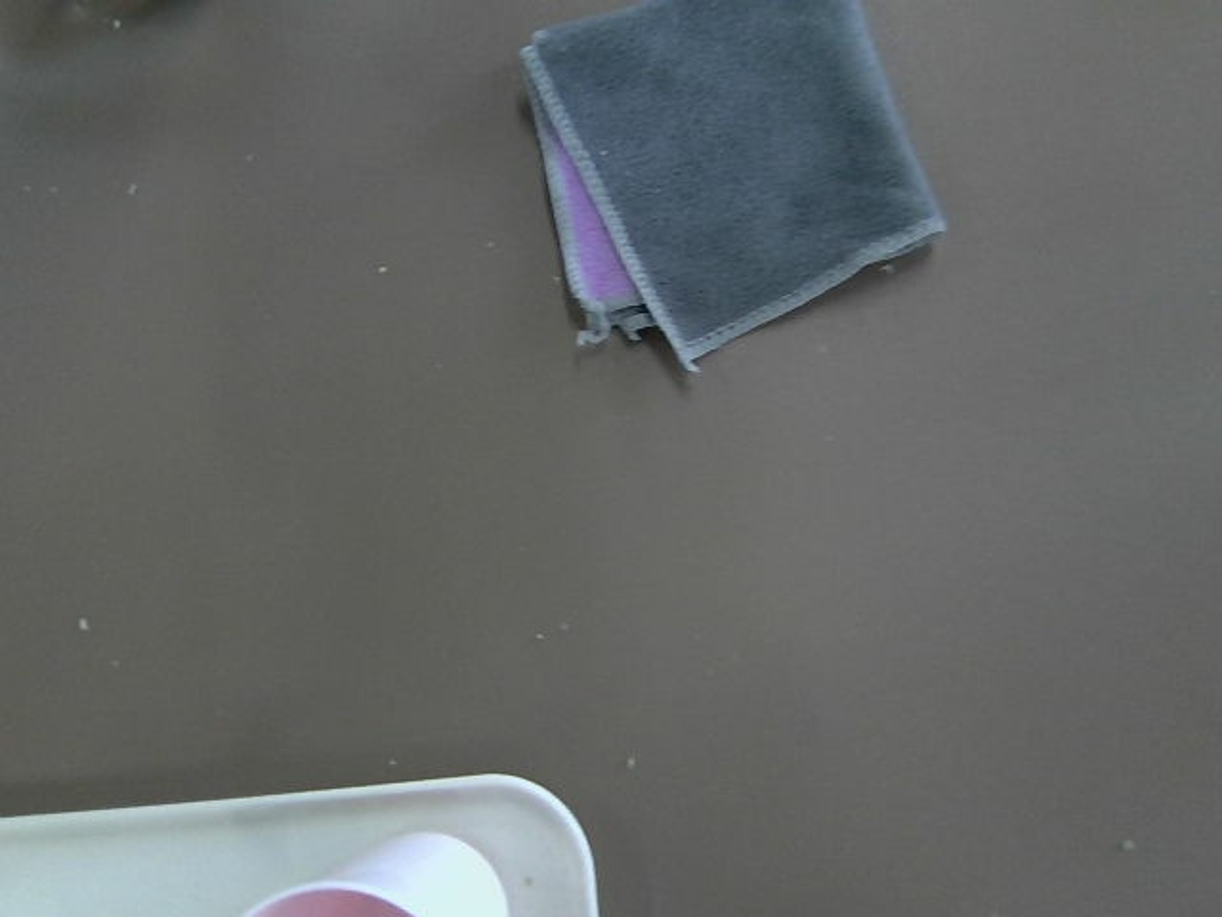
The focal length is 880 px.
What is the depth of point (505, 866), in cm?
30.2
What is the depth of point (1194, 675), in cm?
29.2
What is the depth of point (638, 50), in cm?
32.4
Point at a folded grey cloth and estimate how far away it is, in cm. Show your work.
Pixel: (737, 163)
Endpoints: (552, 219), (900, 119)
Apparent size = √((900 - 552)² + (219 - 119)²) = 362 px
Physical size ≈ 12.9 cm
Distance from the camera = focal length · physical size / apparent size = 880 · 12.9 / 362 = 31.4 cm
